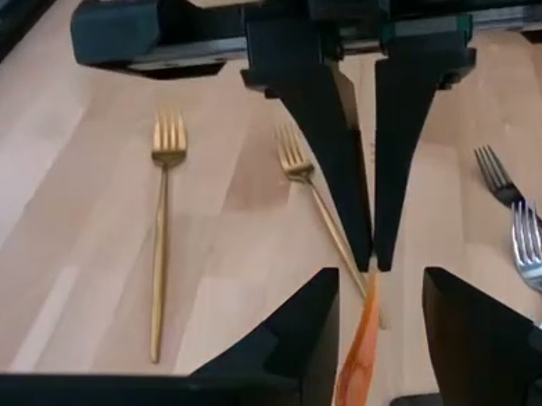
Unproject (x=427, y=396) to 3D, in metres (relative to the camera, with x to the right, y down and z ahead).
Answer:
(0.095, 0.119, 0.261)

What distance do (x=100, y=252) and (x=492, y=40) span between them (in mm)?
451

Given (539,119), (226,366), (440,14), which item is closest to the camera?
(226,366)

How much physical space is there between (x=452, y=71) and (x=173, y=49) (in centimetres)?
9.1

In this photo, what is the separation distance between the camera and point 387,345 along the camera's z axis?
28.2cm

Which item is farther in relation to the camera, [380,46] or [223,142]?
[223,142]

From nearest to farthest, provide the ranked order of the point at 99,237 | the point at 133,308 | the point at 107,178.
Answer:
the point at 133,308 < the point at 99,237 < the point at 107,178

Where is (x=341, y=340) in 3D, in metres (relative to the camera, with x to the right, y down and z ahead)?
(0.046, 0.089, 0.287)

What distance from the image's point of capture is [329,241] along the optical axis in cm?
33.1

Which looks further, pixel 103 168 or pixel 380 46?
pixel 103 168

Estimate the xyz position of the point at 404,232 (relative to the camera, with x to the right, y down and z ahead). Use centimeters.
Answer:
(10.2, 2.2, 33.3)

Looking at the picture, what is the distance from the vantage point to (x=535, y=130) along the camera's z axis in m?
0.39

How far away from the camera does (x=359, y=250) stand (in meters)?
0.16

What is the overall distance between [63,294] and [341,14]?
0.882 feet

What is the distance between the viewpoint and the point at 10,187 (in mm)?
370

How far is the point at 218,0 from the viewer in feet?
1.72

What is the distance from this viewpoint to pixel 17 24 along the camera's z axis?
18.83 inches

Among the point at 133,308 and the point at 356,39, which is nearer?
the point at 356,39

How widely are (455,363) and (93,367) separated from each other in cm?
25.8

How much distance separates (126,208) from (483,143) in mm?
306

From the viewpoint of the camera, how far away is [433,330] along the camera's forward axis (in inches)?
3.57

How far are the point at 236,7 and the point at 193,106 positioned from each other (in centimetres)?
27.1

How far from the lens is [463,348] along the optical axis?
0.244 ft
